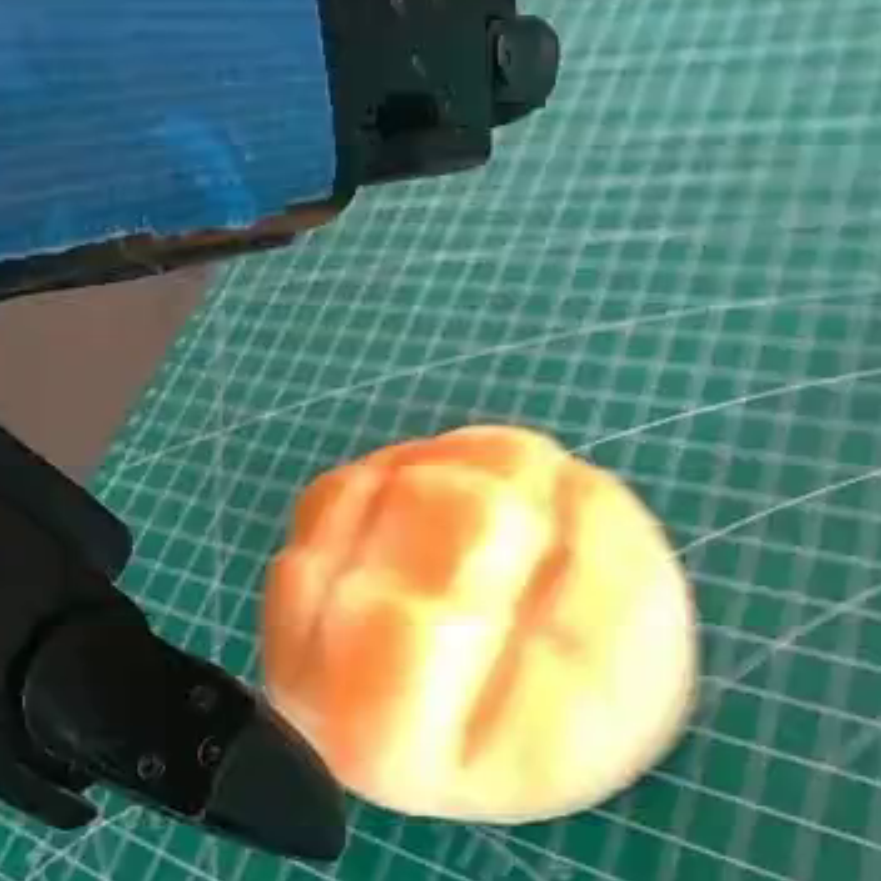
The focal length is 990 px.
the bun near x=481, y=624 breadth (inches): 2.9
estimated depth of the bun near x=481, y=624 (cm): 15.6
